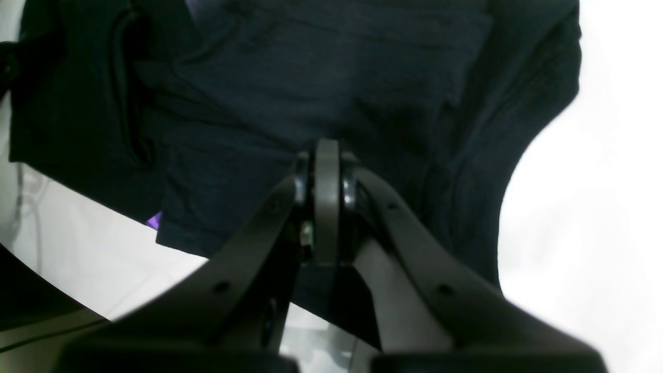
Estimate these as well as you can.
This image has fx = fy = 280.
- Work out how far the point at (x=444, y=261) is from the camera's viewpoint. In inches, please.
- That's 2.5 in.
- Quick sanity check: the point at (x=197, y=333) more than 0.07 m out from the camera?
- No
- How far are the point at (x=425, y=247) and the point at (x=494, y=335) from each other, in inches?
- That's roughly 0.9 in.
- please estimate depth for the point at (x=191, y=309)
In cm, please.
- Somewhere near 5.0 cm.
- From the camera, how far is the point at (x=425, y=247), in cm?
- It's roughly 6.8 cm from the lens.
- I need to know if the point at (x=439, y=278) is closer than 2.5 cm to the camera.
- No
